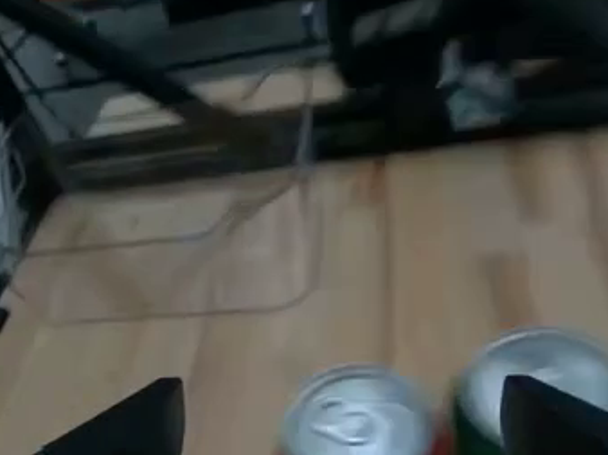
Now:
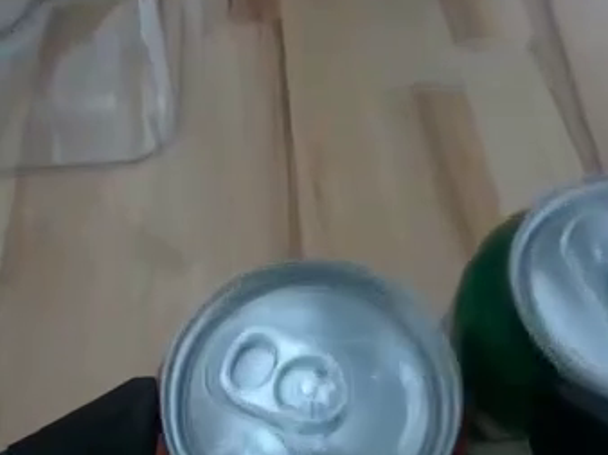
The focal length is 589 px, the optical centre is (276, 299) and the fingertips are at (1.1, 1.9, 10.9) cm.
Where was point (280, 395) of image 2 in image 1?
[342, 427]
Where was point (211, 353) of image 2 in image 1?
[310, 409]
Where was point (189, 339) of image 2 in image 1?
[298, 402]
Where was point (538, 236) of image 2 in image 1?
[491, 353]
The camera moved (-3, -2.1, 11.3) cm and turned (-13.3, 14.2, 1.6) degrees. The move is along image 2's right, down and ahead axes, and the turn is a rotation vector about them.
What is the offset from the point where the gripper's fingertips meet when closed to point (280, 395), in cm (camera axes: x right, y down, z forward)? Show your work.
In image 1: (342, 427)
Lens distortion: small
With the camera's turn undone = (342, 427) rotated by (13.3, -14.2, -1.6) degrees = (196, 288)
Parallax in y = 288 - 395 = -107 px
Pixels from centre = 288 - 299 = -11 px
Depth = (focal length × move down - pixels from centre × move ahead) / parallax = (589 × (-2.1) - (-11) × 11.3) / (-107) = (-1236.9 - (-124.3)) / (-107) = -1112.6 / (-107) = 10.4 cm
Right of the camera = (x - centre x) × depth / focal length = (280 - 276) × 10.4 / 589 = 0.1 cm
Down from the camera = (y - centre y) × depth / focal length = (395 - 299) × 10.4 / 589 = 1.7 cm
Offset = (right, down, depth) - fingertips = (0.1, 1.7, 10.4) - (1.1, 1.9, 10.9) = (-1.0, -0.2, -0.5) cm
If I closed now, would that point be between the fingertips? yes
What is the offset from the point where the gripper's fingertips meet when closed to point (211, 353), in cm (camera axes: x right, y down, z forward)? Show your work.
In image 1: (310, 409)
Lens distortion: small
With the camera's turn undone = (310, 409) rotated by (13.3, -14.2, -1.6) degrees = (164, 272)
Parallax in y = 272 - 353 = -81 px
Pixels from centre = 272 - 299 = -27 px
Depth = (focal length × move down - pixels from centre × move ahead) / parallax = (589 × (-2.1) - (-27) × 11.3) / (-81) = (-1236.9 - (-305.1)) / (-81) = -931.8 / (-81) = 11.5 cm
Right of the camera = (x - centre x) × depth / focal length = (211 - 276) × 11.5 / 589 = -1.3 cm
Down from the camera = (y - centre y) × depth / focal length = (353 - 299) × 11.5 / 589 = 1.1 cm
Offset = (right, down, depth) - fingertips = (-1.3, 1.1, 11.5) - (1.1, 1.9, 10.9) = (-2.4, -0.8, 0.6) cm
If I closed now, would that point be between the fingertips? maybe
